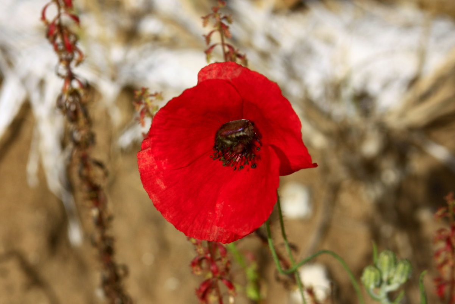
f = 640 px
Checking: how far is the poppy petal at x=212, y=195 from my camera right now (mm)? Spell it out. two hundred four millimetres
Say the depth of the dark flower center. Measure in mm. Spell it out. two hundred one millimetres
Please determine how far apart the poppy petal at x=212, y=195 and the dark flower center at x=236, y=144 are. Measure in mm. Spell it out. eighteen millimetres
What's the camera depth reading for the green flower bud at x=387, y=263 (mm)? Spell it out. two hundred twenty-three millimetres
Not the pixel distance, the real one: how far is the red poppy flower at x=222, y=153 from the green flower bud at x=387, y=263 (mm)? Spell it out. seventy millimetres
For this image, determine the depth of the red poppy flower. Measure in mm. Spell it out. two hundred twelve millimetres
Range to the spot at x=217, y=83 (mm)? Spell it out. one hundred eighty-six millimetres
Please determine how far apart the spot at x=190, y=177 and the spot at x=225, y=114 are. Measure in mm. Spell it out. twenty-three millimetres
